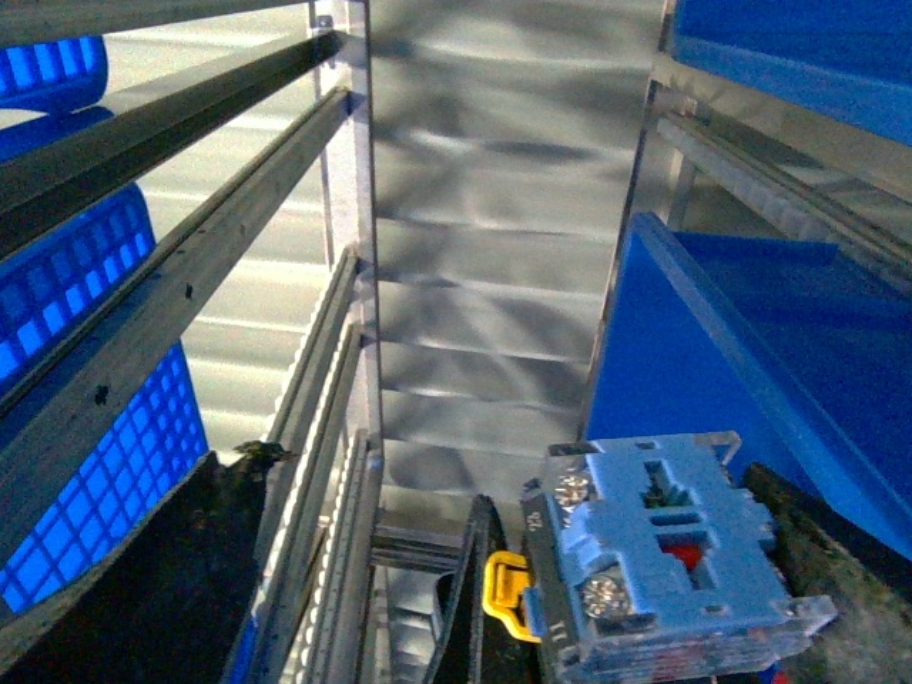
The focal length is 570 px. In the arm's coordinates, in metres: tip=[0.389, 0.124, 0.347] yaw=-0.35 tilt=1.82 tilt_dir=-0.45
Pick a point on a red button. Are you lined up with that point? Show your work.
Red button: at (688, 555)
Going straight down, the gripper lands at: (558, 485)
Offset right in the image ≈ -0.009 m, ignoring height (the point only appears right of the landing spot because of the viewpoint)
Offset up in the image ≈ 0.002 m
Image right, in the arm's axes = (cos(yaw), sin(yaw)) = (cos(-0.35), sin(-0.35)) = (0.939, -0.343)
Image up, in the arm's axes = (-sin(yaw), cos(yaw)) = (0.343, 0.939)
Move = offset right × image right + offset up × image up = -0.009 × (0.939, -0.343) + 0.002 × (0.343, 0.939) = (-0.008, 0.005) m
New position = tip + move = (0.389, 0.124) + (-0.008, 0.005) = (0.381, 0.129) m
Distance to move = √((-0.008)² + 0.005²) = 0.009 m
Lined up (within 0.02 m)? 0.009 < 0.02, so yes
